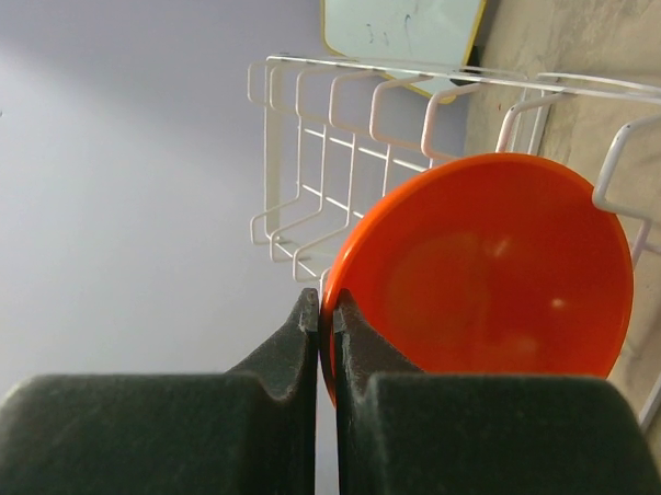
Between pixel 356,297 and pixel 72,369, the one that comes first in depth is pixel 356,297.
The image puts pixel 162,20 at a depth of 634 mm.
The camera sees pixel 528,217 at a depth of 157 mm.
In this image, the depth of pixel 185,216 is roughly 635 mm.
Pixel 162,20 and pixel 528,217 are 661 mm apart.
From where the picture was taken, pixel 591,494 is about 29 mm away.
